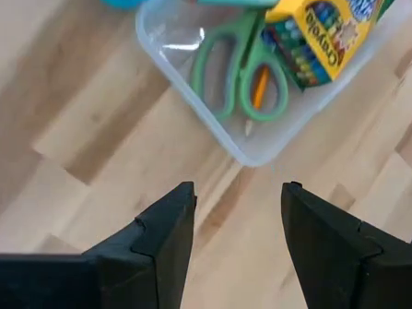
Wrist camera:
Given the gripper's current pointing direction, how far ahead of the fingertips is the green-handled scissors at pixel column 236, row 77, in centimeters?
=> It's 14.0 centimeters.
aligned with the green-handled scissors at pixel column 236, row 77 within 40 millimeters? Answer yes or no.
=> yes
